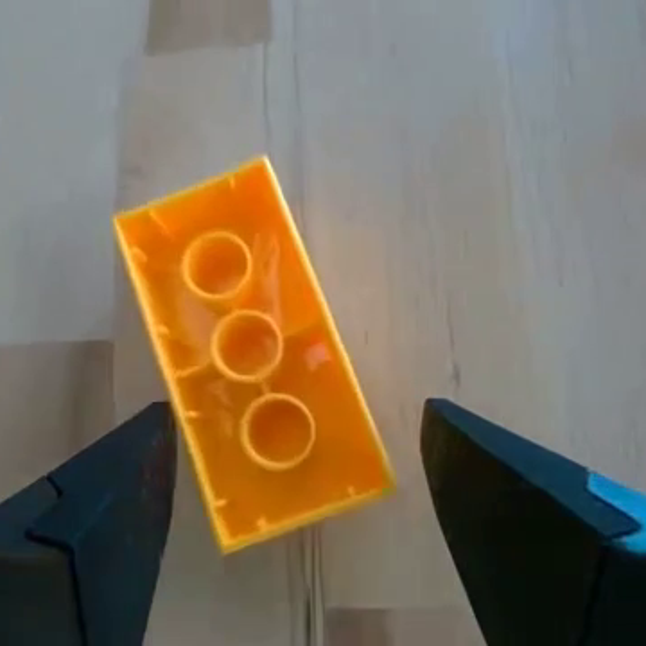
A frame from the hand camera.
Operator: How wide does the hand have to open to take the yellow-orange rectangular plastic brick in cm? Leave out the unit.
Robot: 3.0
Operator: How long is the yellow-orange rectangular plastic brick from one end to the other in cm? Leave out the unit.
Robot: 6.1
